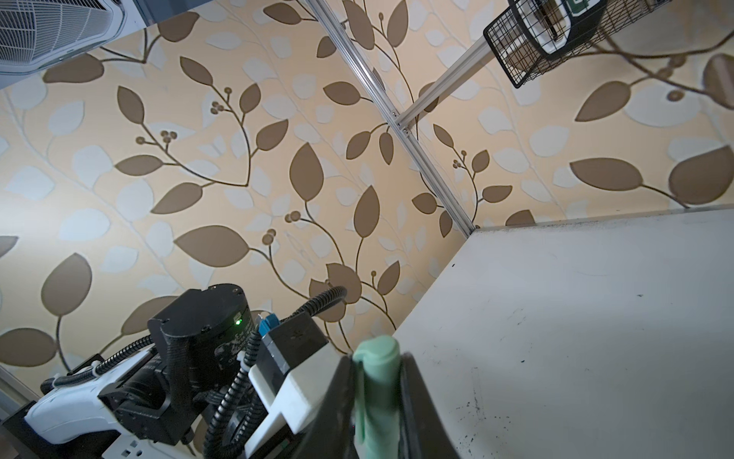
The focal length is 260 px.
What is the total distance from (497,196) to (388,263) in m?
0.370

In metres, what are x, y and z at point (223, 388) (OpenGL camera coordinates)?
(-0.120, -0.121, -0.201)

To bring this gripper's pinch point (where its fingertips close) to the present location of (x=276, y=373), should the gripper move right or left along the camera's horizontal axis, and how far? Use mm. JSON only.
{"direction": "left", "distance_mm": 53}

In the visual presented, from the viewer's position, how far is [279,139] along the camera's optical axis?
0.712 metres

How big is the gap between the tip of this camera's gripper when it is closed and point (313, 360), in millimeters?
61

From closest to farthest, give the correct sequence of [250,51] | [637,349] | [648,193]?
1. [637,349]
2. [648,193]
3. [250,51]

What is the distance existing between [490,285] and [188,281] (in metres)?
0.711

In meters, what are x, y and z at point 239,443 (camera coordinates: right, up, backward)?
(-0.091, -0.136, -0.170)

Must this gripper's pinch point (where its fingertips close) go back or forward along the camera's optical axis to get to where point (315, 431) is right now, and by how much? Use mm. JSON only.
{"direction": "back", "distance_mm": 31}

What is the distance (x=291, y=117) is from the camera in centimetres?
73.0

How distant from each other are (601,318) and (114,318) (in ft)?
2.999

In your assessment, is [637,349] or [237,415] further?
[637,349]

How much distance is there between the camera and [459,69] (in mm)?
572

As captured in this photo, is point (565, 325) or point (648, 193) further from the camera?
point (648, 193)

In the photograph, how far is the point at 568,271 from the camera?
19.33 inches

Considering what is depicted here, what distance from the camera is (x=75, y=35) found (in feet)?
5.151

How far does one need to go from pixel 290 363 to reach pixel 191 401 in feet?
0.478

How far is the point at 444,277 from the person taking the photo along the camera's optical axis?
2.506 ft

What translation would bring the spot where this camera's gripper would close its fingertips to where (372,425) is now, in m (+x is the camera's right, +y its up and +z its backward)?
(-0.001, -0.013, 0.008)

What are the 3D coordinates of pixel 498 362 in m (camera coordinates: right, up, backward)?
(0.208, -0.224, -0.442)

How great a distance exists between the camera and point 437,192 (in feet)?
2.924

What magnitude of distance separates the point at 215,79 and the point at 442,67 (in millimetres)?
576

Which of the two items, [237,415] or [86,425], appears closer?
[237,415]

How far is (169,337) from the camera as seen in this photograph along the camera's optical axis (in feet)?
0.602

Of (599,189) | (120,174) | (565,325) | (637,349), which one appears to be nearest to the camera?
(637,349)

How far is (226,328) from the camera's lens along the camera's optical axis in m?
0.193

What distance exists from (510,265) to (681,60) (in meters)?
0.415
